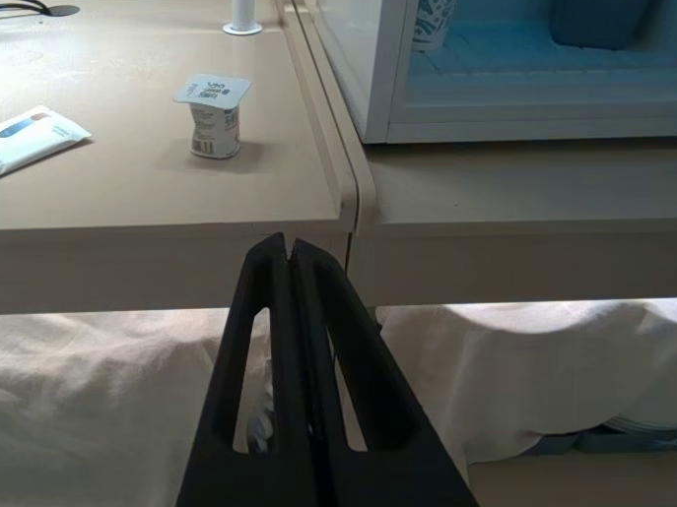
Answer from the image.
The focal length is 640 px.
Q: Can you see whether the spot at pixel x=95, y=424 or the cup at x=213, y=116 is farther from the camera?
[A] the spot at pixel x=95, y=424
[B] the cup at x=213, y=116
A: A
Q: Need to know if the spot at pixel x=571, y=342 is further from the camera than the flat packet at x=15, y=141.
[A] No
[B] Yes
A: B
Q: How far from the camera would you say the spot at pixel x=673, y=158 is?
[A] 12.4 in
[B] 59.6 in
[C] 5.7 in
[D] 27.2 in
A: D
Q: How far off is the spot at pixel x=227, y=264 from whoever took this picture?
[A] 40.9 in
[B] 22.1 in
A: B
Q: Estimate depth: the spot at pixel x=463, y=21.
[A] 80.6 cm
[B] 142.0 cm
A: A
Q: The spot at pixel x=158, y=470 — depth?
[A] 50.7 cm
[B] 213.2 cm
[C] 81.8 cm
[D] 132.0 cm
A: C
